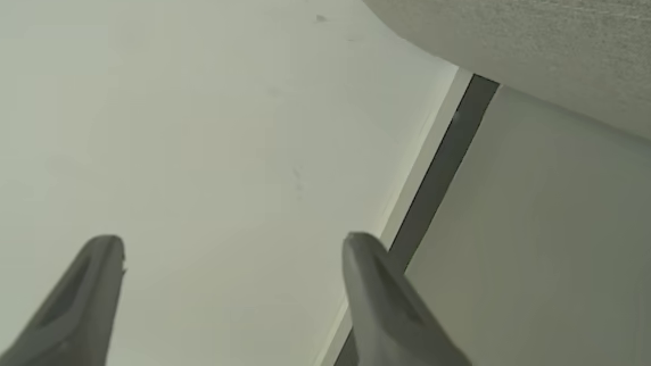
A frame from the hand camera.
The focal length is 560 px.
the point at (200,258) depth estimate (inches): 27.3
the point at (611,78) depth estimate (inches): 9.8
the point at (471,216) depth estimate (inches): 28.2
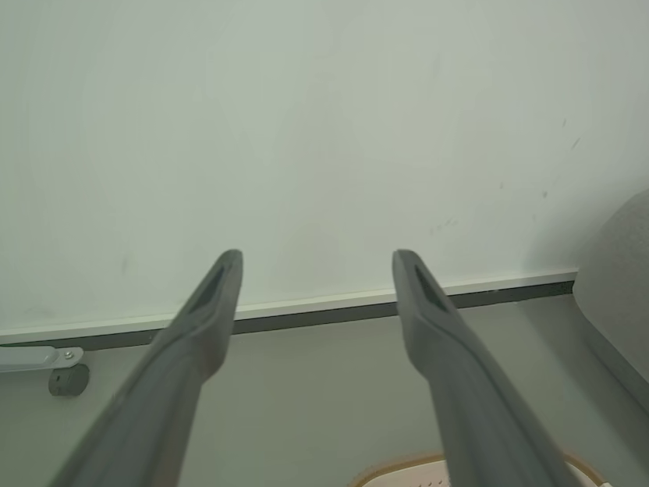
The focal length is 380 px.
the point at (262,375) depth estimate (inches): 26.8
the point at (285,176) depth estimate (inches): 23.7
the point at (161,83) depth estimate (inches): 20.1
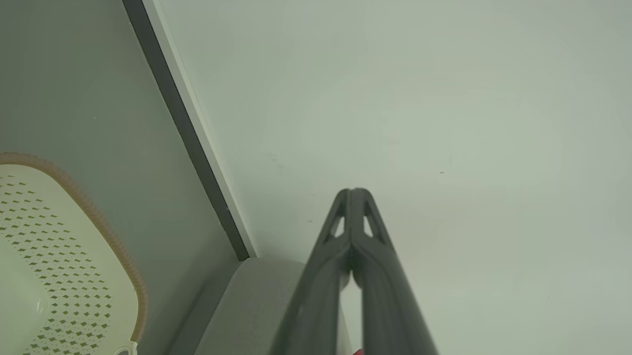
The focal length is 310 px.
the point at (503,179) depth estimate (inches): 25.1
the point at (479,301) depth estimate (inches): 32.0
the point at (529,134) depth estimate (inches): 22.8
